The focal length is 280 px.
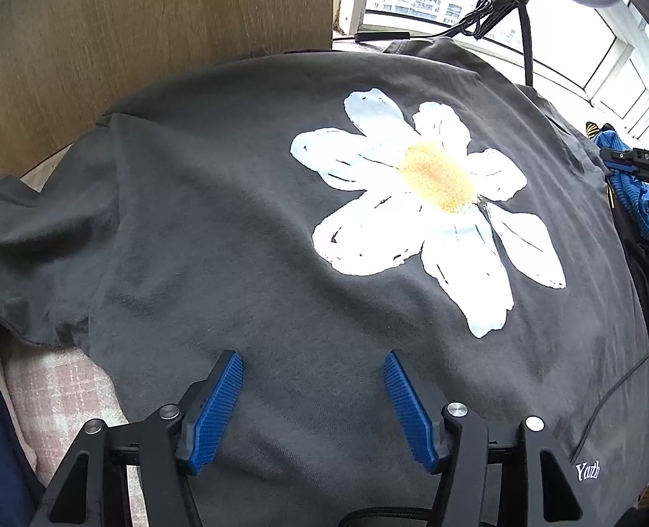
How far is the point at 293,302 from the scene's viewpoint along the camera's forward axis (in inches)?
5.18

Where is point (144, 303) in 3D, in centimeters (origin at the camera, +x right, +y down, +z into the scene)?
(-9.1, 1.9, 12.1)

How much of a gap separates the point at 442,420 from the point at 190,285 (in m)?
0.125

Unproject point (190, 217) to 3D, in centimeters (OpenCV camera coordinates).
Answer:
(-7.5, -2.7, 14.3)

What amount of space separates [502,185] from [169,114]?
10.19 inches

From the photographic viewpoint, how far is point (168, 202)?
14.4 cm

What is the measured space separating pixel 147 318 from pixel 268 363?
0.217 feet

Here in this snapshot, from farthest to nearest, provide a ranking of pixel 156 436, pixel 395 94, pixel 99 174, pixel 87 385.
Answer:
pixel 395 94 → pixel 99 174 → pixel 87 385 → pixel 156 436

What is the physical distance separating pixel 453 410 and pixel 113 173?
0.227 meters

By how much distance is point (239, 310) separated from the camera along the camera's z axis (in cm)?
12.8

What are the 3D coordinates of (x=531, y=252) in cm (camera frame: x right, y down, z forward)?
(14.7, -1.0, 15.9)

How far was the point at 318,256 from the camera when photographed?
0.454ft

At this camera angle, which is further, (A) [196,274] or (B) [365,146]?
(B) [365,146]

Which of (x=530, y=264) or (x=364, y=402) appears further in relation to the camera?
(x=530, y=264)

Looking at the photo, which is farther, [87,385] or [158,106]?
[158,106]

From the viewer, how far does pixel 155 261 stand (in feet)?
0.427

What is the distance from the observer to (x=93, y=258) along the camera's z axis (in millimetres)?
127

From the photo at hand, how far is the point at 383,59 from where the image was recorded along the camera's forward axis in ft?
0.656

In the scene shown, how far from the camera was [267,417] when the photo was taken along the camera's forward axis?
0.358 feet

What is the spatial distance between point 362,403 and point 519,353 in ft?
0.332

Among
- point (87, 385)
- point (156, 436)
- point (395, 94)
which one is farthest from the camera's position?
point (395, 94)

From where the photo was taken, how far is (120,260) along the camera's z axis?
12.5 centimetres

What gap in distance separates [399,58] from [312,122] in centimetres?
12.6
